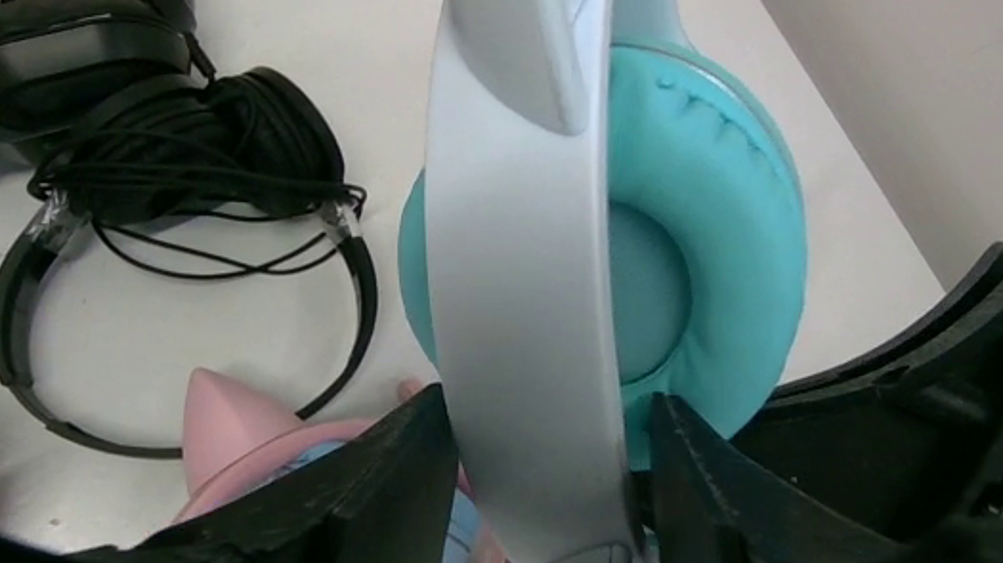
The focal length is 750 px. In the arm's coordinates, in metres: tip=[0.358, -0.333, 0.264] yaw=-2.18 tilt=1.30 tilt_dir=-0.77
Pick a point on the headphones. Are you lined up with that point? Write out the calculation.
Headphones: at (86, 92)
Spot straight below the gripper: (313, 526)
Offset right in the image ≈ -0.121 m
Offset up in the image ≈ 0.153 m
Image right, in the arm's axes = (cos(yaw), sin(yaw)) = (cos(-2.18), sin(-2.18)) = (-0.572, -0.820)
Image up, in the arm's axes = (-sin(yaw), cos(yaw)) = (0.820, -0.572)
Move = offset right · image right + offset up · image up = -0.121 · (-0.572, -0.820) + 0.153 · (0.820, -0.572) = (0.195, 0.012) m
New position = tip + move = (0.358, -0.333) + (0.195, 0.012) = (0.553, -0.321) m
Distance to move = √(0.195² + 0.012²) = 0.195 m
Lined up (within 0.02 m)? 0.195 ≥ 0.02, so no
